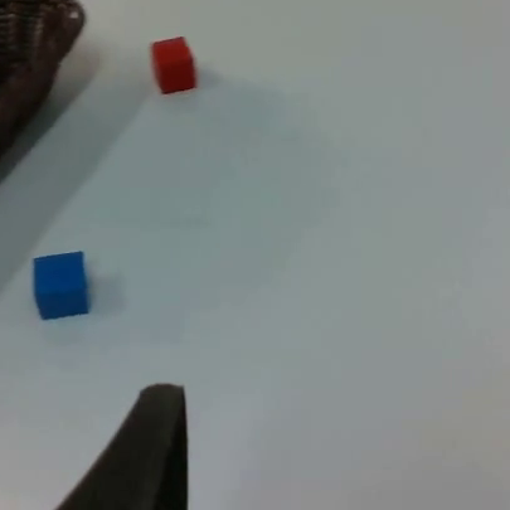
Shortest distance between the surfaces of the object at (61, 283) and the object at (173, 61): 18.7 centimeters
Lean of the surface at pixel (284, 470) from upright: 90°
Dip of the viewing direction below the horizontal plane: 51°
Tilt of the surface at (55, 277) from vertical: 88°
